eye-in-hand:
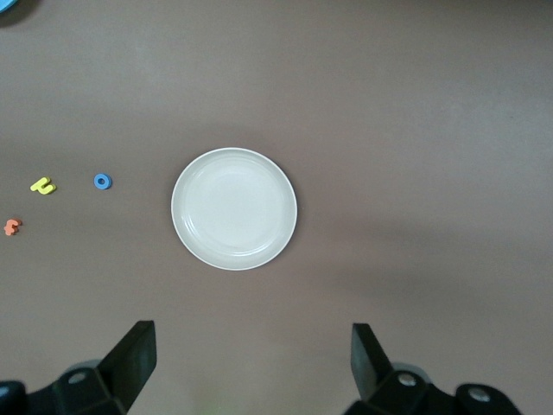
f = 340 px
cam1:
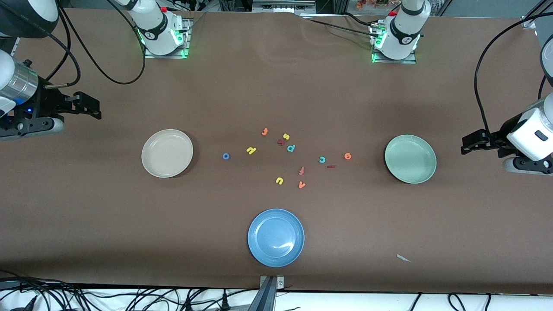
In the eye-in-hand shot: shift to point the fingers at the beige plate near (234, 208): left by 58 millimeters / up by 15 millimeters
